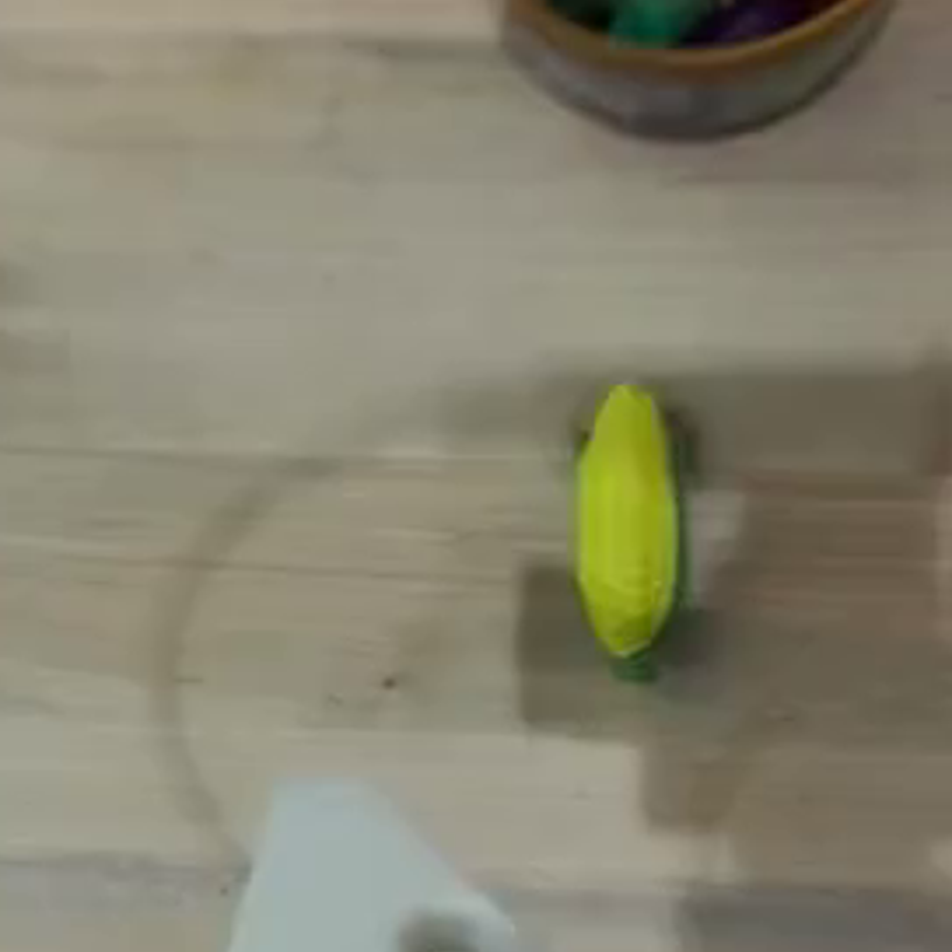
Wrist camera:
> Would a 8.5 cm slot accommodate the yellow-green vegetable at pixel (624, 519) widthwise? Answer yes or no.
yes
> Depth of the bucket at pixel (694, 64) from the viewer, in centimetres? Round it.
32
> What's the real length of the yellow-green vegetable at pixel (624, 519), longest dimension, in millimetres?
91
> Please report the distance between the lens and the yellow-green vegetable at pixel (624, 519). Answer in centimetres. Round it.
39
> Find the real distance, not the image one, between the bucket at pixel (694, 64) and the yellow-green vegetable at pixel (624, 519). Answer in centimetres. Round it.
13
